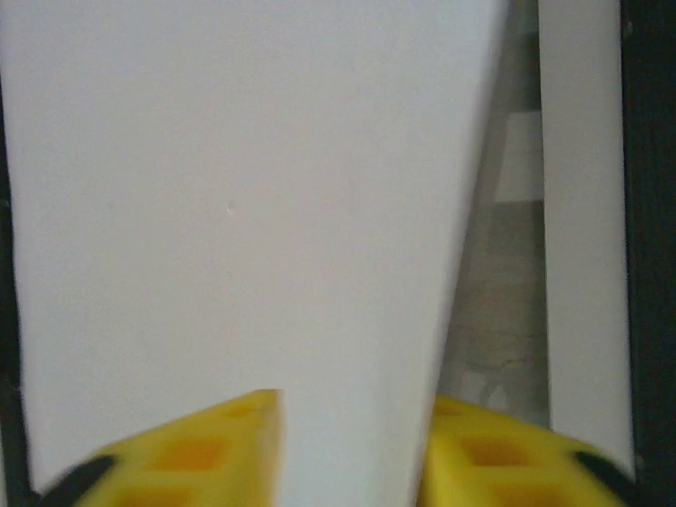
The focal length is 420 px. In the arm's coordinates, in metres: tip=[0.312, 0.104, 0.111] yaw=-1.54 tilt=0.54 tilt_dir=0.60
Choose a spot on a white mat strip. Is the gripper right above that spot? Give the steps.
White mat strip: pixel (579, 211)
Where the gripper would land: (408, 329)
Error right in the image ≈ 0.069 m
Error up in the image ≈ 0.050 m
Image right, in the arm's axes = (cos(yaw), sin(yaw)) = (cos(-1.54), sin(-1.54)) = (0.031, -1.000)
Image up, in the arm's axes = (-sin(yaw), cos(yaw)) = (1.000, 0.031)
Move = error right × image right + error up × image up = 0.069 × (0.031, -1.000) + 0.050 × (1.000, 0.031) = (0.052, -0.067) m
New position = tip + move = (0.312, 0.104) + (0.052, -0.067) = (0.364, 0.037) m
Length of the move = √(0.052² + (-0.067)²) = 0.085 m
Lined up (within 0.02 m)? 0.085 ≥ 0.02, so no
